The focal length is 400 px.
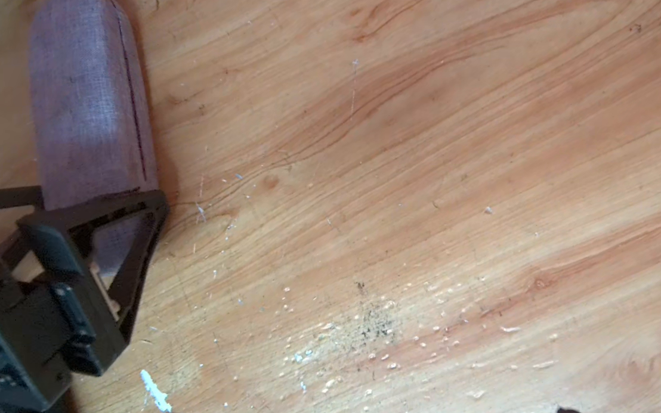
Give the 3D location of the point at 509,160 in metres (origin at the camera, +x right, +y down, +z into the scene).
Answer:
(0.098, -0.024, 0.210)

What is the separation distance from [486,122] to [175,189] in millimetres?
189

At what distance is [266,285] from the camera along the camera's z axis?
24.0 cm

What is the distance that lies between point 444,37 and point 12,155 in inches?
11.39

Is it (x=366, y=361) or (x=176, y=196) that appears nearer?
(x=366, y=361)

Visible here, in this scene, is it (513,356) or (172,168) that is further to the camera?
(172,168)

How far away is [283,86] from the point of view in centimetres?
24.7

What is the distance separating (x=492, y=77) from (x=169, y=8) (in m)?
0.208

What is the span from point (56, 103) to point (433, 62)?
0.726 feet

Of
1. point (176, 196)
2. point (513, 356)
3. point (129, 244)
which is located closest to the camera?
point (513, 356)

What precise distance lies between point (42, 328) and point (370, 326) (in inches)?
5.80

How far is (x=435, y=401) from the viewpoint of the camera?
8.28 inches

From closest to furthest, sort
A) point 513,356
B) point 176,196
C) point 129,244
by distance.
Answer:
1. point 513,356
2. point 129,244
3. point 176,196

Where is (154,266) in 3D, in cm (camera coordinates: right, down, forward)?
(-10.6, 3.4, 26.0)

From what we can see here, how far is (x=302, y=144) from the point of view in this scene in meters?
0.241

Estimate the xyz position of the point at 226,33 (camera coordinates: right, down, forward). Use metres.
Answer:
(-0.063, -0.102, 0.259)

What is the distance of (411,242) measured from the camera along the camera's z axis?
220 millimetres

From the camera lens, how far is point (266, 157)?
0.807ft

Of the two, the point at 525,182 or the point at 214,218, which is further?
the point at 214,218

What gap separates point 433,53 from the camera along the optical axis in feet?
0.739

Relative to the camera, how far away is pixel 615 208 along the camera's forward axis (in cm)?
19.4

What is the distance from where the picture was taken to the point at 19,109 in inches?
11.59

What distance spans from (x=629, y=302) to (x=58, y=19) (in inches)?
14.03
